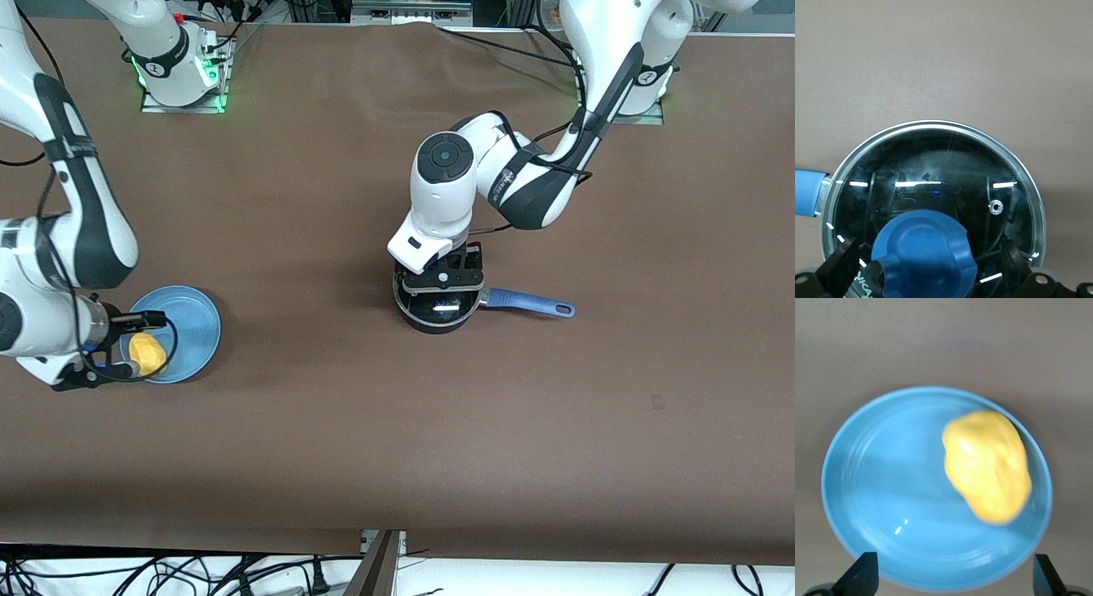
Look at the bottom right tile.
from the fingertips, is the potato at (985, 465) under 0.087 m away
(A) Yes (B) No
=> (A) Yes
